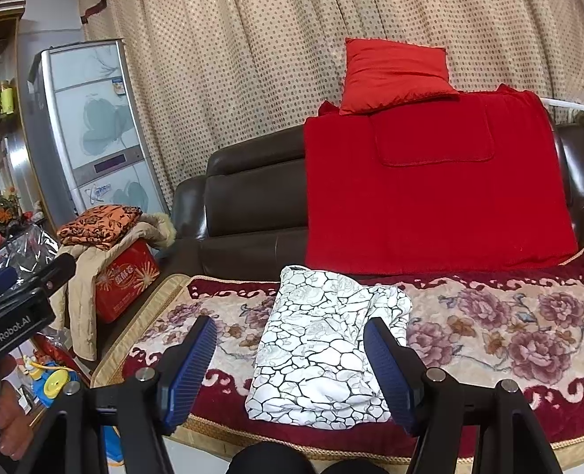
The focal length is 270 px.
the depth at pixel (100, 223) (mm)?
729mm
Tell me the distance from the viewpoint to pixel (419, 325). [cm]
49.2cm
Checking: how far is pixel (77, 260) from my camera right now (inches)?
26.7in
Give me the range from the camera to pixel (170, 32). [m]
0.964m
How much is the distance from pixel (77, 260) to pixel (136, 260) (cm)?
21.9cm
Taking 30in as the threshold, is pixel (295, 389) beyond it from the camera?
no
